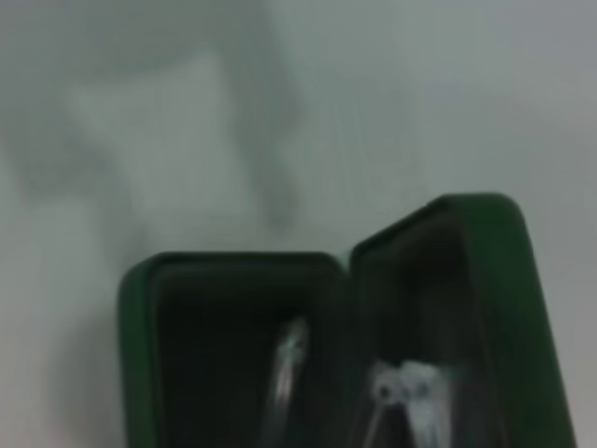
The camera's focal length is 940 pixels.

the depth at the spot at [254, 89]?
It's about 11.7 in away.

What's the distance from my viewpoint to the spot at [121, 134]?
Roughly 10.7 in.

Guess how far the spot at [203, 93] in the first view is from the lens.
About 11.3 in.

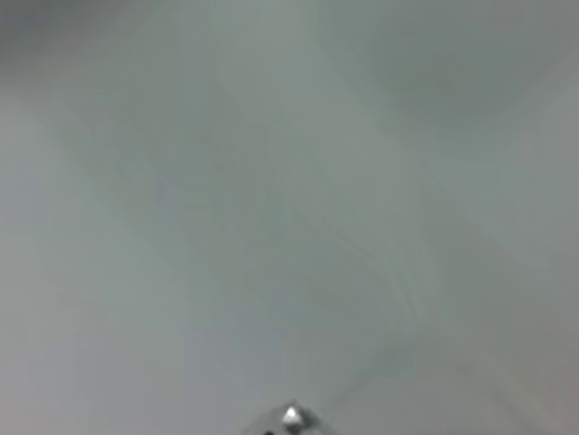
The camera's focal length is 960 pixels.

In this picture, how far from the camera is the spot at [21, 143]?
That's 9.0 in.

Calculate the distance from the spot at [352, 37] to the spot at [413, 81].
Approximately 0.8 in.

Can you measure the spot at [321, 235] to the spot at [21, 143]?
Around 3.0 in, point to point.

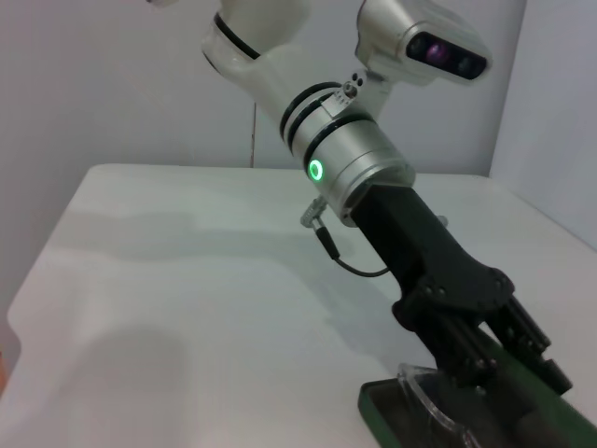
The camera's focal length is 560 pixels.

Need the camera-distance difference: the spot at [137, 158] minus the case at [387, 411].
That's about 16.8 in.

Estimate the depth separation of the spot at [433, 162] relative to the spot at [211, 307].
Just about 16.1 in.

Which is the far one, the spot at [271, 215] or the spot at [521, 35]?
The spot at [521, 35] is further.

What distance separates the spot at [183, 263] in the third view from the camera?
It's about 21.8 in away.

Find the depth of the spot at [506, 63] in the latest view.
About 33.1 in from the camera.

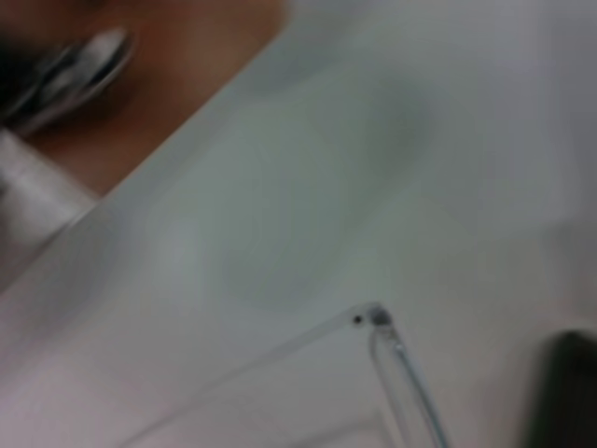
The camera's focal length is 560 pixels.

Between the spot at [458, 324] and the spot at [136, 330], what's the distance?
About 6.6 in.

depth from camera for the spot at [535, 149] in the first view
Somewhere near 13.9 in.

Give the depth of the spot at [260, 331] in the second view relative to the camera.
About 9.2 in.

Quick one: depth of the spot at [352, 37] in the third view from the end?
The spot at [352, 37] in the third view from the end sits about 9.6 in away.

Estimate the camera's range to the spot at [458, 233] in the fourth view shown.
Approximately 13.1 in.

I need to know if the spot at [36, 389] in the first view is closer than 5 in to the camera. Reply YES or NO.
NO

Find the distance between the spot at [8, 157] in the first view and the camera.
It's about 10.0 in away.

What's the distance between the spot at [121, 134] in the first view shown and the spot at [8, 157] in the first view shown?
My estimate is 1.3 in.

